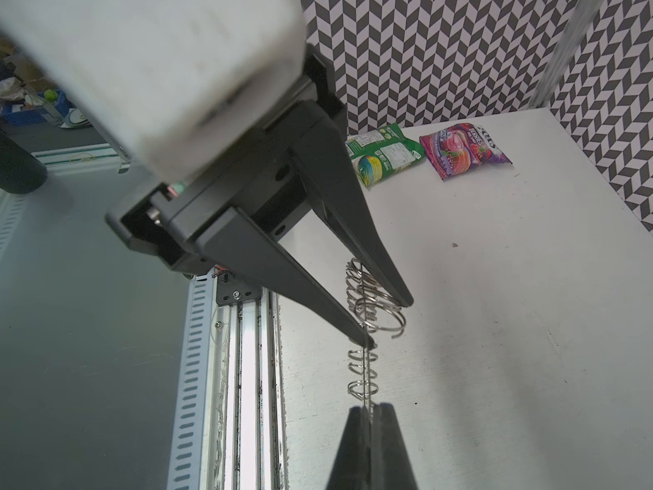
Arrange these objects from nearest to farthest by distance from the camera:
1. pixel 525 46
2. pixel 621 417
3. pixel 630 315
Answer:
pixel 621 417, pixel 630 315, pixel 525 46

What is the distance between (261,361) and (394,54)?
1.902 ft

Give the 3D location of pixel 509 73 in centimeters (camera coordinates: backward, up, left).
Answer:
(-61.3, 36.7, -42.3)

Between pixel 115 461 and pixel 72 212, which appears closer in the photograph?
pixel 115 461

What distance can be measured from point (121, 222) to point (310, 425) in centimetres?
35.3

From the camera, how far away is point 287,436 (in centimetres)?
36.7

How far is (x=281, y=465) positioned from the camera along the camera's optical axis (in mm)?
350

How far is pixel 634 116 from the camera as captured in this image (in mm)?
458

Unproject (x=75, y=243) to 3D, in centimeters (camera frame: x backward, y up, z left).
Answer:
(-55.7, 0.0, 44.7)

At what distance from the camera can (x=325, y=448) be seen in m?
0.355

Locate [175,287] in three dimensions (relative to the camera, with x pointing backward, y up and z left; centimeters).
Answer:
(-49.4, -6.9, 24.7)

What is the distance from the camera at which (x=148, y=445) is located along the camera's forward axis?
37.9cm

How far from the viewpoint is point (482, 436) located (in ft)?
1.107

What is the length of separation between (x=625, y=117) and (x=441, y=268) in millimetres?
444

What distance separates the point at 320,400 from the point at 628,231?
625mm

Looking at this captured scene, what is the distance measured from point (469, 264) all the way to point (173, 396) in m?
0.495

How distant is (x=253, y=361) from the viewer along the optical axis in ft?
1.370

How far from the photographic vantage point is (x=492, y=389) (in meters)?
0.363

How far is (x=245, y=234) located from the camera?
0.108 meters

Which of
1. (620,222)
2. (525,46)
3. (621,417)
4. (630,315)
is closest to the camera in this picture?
(621,417)

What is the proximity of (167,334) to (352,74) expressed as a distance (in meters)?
0.555

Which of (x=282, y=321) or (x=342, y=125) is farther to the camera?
(x=282, y=321)

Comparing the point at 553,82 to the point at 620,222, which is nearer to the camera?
the point at 620,222
